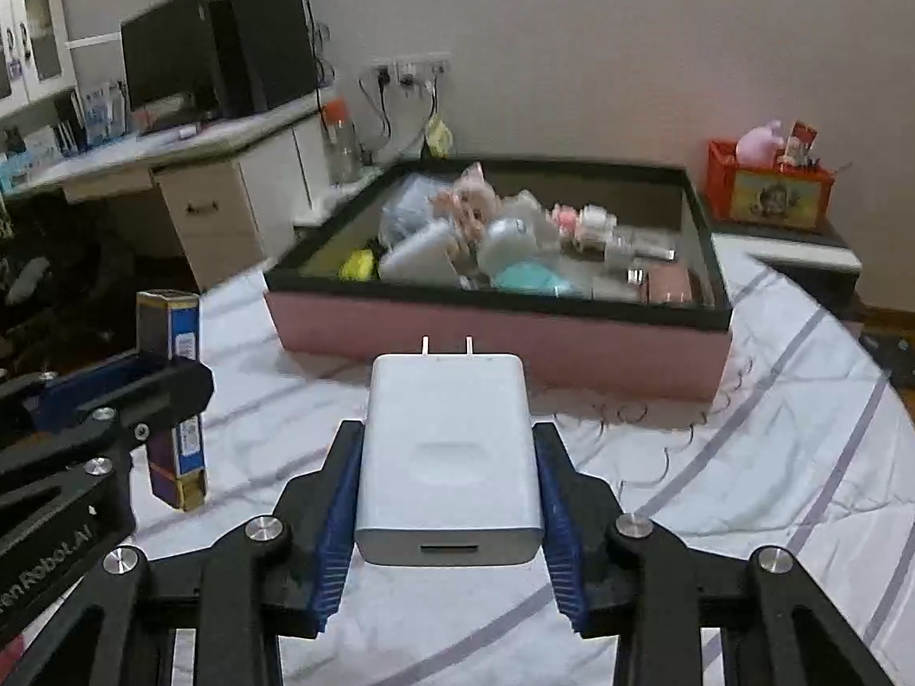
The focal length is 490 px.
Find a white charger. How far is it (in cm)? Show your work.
Position in the image: (449, 451)
Edges: (364, 456), (534, 453)
Size in pixels = √((534 - 364)² + (456 - 453)²) = 170 px
True size ≈ 3.6 cm
Depth = focal length × true size / size in pixels = 490 × 3.6 / 170 = 10.4 cm
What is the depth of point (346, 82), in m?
1.378
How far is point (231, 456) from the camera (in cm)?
24.4
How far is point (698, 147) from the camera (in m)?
1.177
